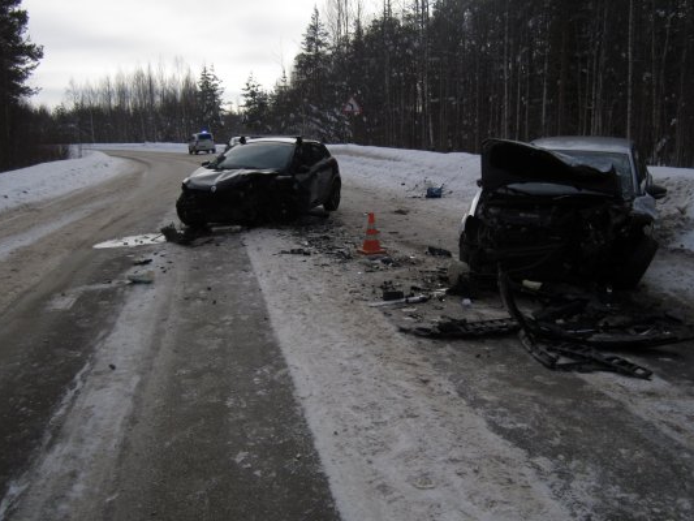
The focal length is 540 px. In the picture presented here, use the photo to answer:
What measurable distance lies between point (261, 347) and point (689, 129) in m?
38.5

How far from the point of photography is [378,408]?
3.44 meters

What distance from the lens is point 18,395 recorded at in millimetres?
3750

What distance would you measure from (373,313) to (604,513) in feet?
10.2

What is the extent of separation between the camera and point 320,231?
9903mm

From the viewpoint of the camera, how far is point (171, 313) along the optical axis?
542cm

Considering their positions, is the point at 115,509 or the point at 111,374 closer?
the point at 115,509

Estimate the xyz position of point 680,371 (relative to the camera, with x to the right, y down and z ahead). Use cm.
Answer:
(252, 84, 403)

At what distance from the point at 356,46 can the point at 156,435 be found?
165ft

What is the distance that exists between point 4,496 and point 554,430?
2927mm

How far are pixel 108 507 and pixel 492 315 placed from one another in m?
3.81

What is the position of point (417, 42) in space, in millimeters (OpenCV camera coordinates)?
(5778, -17903, 44232)

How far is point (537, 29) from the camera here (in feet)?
113

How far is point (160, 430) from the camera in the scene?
10.6 ft

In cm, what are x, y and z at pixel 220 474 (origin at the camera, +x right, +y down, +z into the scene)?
(-65, 110, 280)

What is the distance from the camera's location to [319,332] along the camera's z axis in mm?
4752

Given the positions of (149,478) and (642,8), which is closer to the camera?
(149,478)

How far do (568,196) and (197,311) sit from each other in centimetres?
403

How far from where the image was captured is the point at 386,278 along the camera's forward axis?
668cm

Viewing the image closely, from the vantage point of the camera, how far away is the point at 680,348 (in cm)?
452

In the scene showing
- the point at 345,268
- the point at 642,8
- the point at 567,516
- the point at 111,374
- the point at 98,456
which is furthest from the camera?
the point at 642,8

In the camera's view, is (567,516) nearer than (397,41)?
Yes

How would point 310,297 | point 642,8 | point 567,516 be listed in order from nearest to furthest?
point 567,516 < point 310,297 < point 642,8
